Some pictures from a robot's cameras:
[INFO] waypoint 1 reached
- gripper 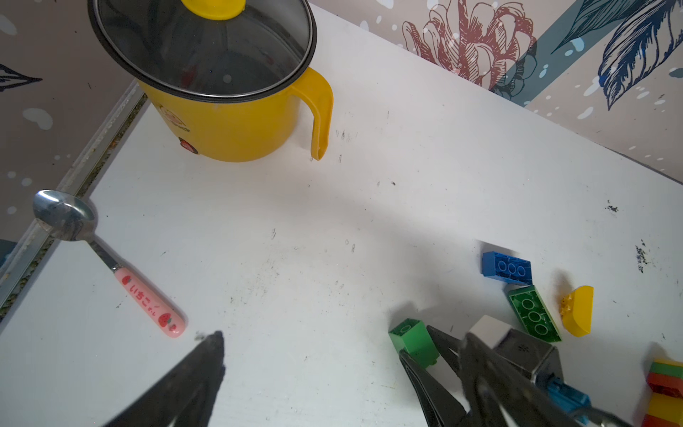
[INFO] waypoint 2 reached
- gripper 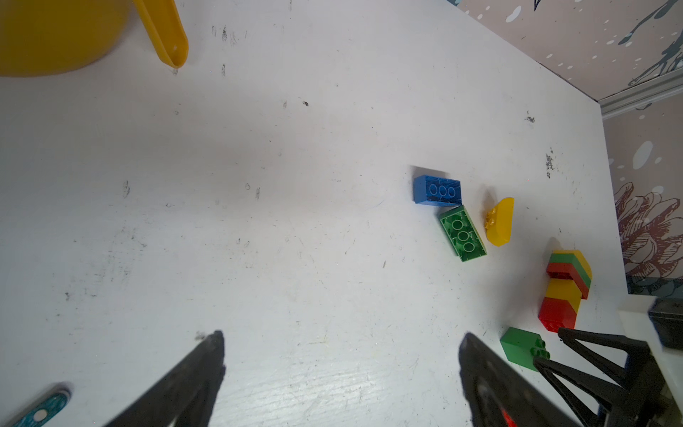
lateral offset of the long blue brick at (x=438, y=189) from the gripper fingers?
My estimate is 12.5 cm right.
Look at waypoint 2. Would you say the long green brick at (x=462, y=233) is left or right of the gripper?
Confirmed: right.
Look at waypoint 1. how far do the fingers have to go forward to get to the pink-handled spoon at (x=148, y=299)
Estimated 10.2 cm.
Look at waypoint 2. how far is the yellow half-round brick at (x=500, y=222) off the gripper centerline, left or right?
Around 22.7 cm right.
